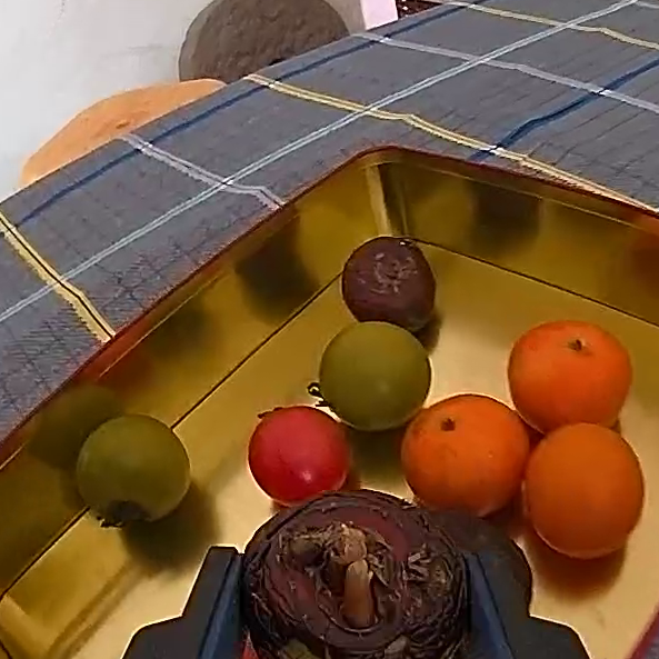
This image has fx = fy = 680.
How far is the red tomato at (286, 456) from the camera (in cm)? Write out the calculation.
Physical size ≈ 3.1 cm
Edge pixels: (250, 470), (346, 434)
Size in the image = √((346 - 250)² + (470 - 434)²) = 103 px
Depth = focal length × physical size / size in the image = 680 × 3.1 / 103 = 20.5 cm
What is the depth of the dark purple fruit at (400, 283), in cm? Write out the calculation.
Physical size ≈ 3.6 cm
Edge pixels: (342, 270), (435, 292)
Size in the image = √((435 - 342)² + (292 - 270)²) = 96 px
Depth = focal length × physical size / size in the image = 680 × 3.6 / 96 = 25.5 cm
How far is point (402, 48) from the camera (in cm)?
48.5
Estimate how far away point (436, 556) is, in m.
0.109
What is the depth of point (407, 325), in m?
0.250
